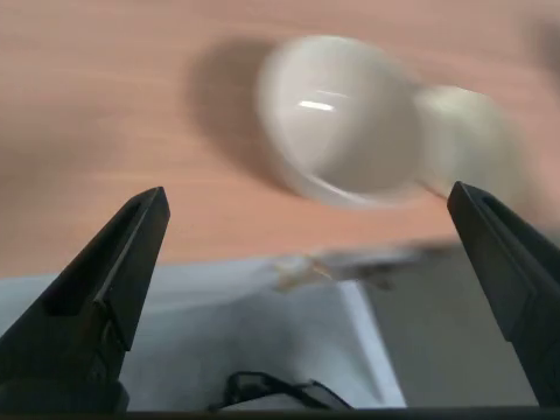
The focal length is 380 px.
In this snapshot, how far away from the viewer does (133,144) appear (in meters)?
0.250

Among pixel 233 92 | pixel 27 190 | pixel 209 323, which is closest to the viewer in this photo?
pixel 27 190

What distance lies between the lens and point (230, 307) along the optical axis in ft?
3.372

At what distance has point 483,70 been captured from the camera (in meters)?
0.425

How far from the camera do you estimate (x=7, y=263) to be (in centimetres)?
20.5

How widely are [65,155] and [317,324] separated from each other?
974 mm

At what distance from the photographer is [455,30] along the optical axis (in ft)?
1.429

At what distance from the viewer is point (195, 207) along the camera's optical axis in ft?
0.848

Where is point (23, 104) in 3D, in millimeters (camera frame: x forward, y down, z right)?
(228, -63, -154)

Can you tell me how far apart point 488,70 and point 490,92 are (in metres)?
0.034

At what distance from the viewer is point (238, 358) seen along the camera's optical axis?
39.28 inches

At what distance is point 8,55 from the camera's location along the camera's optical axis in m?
0.235

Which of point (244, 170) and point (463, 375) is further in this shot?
point (463, 375)

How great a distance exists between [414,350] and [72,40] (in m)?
0.918

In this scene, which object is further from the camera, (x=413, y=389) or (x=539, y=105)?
(x=413, y=389)

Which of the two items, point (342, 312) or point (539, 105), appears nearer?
point (539, 105)

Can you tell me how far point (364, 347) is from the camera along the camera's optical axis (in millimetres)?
1128

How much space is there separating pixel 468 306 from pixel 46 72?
0.752 m

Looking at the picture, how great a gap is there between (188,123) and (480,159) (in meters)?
0.278

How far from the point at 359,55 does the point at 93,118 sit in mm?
195

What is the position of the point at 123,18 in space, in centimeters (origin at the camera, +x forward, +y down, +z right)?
(27.6, -13.9, -11.4)

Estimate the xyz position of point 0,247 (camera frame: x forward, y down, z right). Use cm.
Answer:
(20.6, 2.1, -15.2)

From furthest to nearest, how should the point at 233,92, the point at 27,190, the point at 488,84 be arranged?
the point at 488,84
the point at 233,92
the point at 27,190
